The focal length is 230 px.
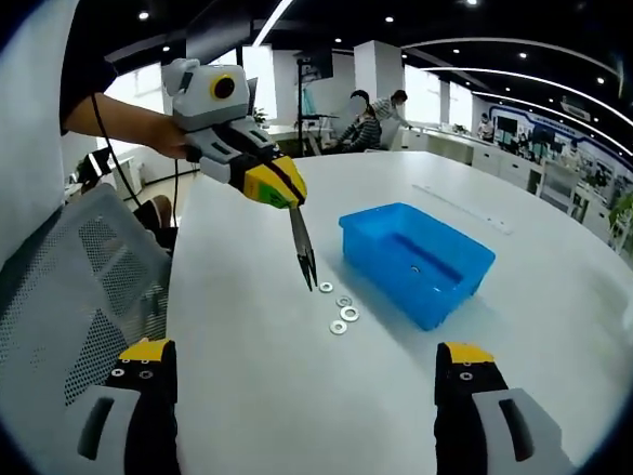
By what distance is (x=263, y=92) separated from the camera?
3689 mm

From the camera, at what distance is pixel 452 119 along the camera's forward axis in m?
4.976

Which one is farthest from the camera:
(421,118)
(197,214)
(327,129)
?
(421,118)

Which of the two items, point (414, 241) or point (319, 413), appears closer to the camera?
point (319, 413)

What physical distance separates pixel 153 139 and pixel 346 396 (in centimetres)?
32.6

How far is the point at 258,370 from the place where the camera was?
0.161 meters

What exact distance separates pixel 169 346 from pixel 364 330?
0.540ft

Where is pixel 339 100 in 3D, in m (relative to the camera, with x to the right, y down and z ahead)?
(0.505, -2.928, 4.230)

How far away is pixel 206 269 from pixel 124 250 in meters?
0.120

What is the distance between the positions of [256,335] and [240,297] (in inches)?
2.28

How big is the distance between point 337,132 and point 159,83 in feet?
11.943

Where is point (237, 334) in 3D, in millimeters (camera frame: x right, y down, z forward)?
(-74, 91, 191)

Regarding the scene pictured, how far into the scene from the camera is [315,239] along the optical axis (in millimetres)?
339

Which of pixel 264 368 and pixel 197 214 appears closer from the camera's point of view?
pixel 264 368

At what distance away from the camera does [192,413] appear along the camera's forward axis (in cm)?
11.7

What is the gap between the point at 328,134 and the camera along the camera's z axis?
7.712 ft

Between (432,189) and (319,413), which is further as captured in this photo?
(432,189)

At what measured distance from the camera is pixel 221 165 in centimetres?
17.5

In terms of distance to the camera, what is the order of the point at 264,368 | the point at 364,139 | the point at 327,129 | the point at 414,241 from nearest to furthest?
the point at 264,368
the point at 414,241
the point at 364,139
the point at 327,129

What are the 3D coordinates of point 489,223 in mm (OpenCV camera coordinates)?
(366, -32, 381)

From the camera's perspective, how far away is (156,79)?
2723 mm

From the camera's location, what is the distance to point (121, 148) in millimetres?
2998

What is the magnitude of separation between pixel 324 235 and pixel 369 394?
0.242 metres
